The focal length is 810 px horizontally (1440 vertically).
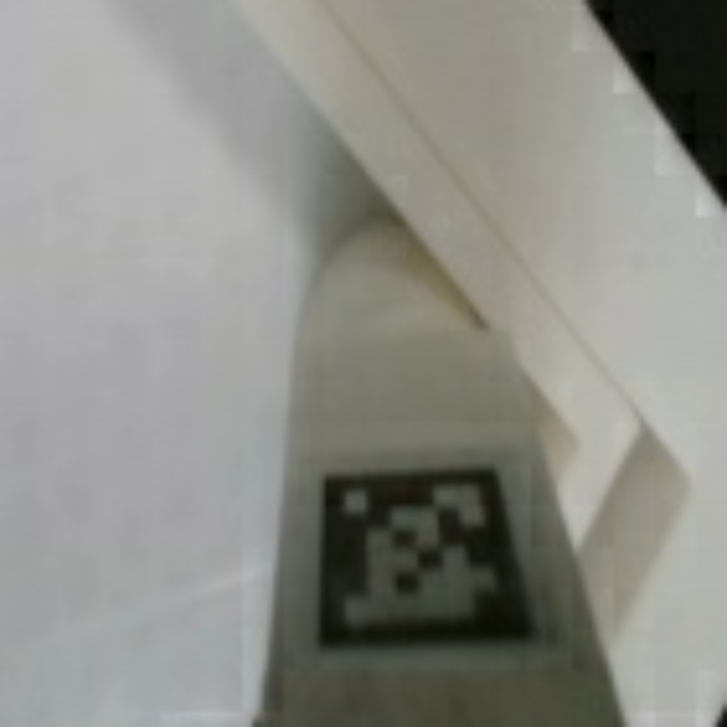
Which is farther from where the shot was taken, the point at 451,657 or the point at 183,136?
the point at 183,136

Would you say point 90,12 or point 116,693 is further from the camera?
point 116,693

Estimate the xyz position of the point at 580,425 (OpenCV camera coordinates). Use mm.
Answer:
(32, 5, 120)

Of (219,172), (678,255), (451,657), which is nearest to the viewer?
(451,657)

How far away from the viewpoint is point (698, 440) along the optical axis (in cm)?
12.1

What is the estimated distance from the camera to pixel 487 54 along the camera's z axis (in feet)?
0.353

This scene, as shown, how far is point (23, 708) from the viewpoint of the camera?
0.499ft

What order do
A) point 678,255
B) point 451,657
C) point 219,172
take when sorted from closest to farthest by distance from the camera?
point 451,657 < point 678,255 < point 219,172

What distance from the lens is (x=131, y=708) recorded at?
0.502 ft

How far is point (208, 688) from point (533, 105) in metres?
0.086

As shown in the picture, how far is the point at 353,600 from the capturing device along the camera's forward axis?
0.247 feet

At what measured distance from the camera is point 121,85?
0.132 metres

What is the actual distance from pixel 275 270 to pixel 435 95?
41 millimetres

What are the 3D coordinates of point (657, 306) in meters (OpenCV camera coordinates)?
(0.042, -0.005, 0.117)

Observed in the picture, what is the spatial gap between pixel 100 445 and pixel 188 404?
16mm

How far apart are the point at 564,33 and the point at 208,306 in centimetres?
6.5

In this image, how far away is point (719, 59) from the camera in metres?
0.139

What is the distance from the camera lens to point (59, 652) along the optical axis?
0.493ft

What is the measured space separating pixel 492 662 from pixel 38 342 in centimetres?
9.7

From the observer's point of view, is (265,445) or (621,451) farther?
(265,445)

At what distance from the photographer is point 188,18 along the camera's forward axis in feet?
0.429

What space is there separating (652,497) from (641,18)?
0.150 feet

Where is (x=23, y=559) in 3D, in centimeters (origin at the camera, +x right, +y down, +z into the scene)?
(-6.1, 2.0, 14.7)
